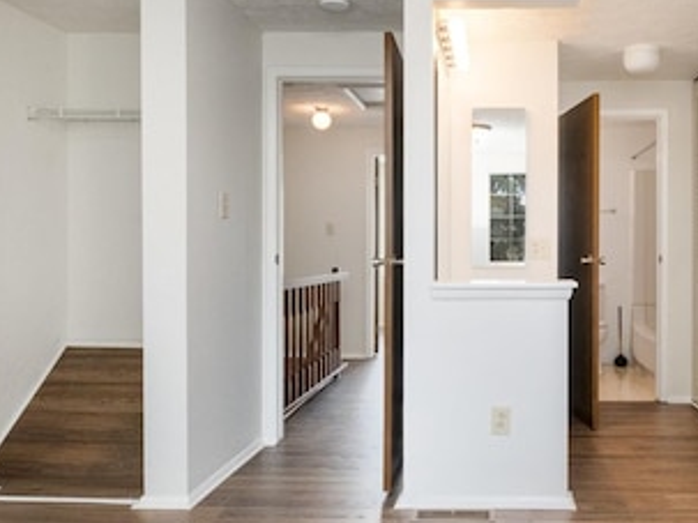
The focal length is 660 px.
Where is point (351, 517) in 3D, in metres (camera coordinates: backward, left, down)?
(-2.80, -0.04, 1.03)

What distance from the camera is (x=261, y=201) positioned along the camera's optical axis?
3912mm

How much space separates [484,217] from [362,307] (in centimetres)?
302

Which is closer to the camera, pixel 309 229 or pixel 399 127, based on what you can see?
pixel 399 127

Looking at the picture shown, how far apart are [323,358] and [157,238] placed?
108 inches

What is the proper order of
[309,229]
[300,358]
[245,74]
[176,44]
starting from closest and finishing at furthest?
[176,44], [245,74], [300,358], [309,229]

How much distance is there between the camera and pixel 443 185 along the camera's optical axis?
374cm

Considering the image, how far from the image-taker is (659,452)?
3.34 metres

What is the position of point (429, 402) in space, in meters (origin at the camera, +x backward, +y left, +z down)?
(-2.86, -0.36, 0.60)

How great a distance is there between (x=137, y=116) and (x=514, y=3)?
2.16 m

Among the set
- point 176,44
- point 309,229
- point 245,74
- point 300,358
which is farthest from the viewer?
point 309,229

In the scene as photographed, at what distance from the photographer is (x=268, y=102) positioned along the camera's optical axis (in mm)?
3934

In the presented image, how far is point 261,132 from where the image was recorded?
392 cm

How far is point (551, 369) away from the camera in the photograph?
2.74 m

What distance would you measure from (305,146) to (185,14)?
12.3ft

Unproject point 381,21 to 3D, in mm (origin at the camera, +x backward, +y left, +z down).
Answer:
(-3573, -193, -1310)

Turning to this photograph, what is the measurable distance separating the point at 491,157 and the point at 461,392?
1.50 m

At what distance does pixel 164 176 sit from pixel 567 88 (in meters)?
2.89

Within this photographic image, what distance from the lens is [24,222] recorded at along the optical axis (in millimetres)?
3840

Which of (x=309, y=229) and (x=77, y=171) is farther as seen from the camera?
(x=309, y=229)

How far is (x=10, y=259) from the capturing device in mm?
3765

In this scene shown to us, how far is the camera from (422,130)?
280 centimetres

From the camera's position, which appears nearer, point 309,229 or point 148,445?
point 148,445
